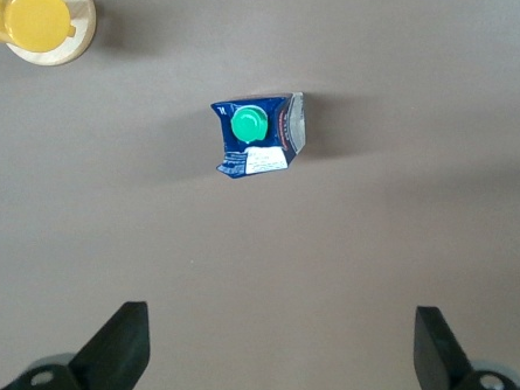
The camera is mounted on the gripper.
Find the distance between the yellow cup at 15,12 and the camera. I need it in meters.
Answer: 0.436 meters
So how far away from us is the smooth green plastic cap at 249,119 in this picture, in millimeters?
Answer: 404 millimeters
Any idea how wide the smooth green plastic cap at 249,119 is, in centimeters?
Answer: 3.3 centimeters
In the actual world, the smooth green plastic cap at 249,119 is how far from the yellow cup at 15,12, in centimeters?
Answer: 25.7 centimeters
